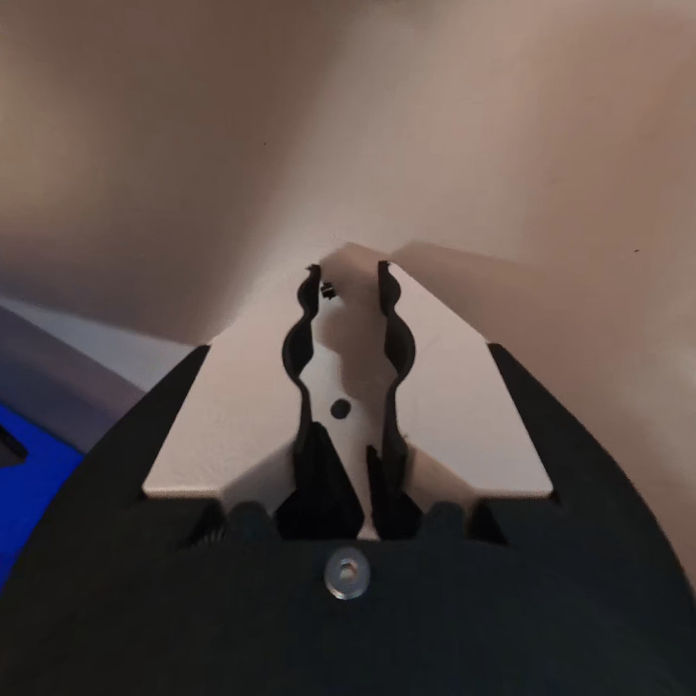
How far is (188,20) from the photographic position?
136 mm

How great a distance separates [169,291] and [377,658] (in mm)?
161

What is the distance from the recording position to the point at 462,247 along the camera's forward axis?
0.476ft

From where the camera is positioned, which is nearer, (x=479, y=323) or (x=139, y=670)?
(x=139, y=670)

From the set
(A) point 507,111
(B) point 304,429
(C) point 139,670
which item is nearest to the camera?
(C) point 139,670

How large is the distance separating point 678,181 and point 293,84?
14.5cm

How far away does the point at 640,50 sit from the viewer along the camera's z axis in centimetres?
11.7

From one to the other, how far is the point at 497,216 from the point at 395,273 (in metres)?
0.053

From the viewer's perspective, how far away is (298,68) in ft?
0.444

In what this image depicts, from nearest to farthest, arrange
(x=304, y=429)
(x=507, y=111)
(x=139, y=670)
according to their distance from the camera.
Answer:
1. (x=139, y=670)
2. (x=304, y=429)
3. (x=507, y=111)

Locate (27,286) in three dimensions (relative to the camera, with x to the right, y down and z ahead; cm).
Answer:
(-15.3, -3.0, 18.1)

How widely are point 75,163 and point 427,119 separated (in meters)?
0.151

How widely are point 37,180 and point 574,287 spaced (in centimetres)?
23.3

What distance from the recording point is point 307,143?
143mm

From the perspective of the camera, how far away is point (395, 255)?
15.0cm

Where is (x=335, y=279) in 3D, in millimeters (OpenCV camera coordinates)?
(-5, -29, 157)

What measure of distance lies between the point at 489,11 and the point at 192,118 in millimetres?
119

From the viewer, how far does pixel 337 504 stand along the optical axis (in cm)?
18.6

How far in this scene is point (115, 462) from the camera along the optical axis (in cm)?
7.0

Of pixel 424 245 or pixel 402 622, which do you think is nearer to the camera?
pixel 402 622

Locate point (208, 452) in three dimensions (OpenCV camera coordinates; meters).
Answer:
(-0.025, 0.018, 0.071)

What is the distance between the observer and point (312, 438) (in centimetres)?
17.8
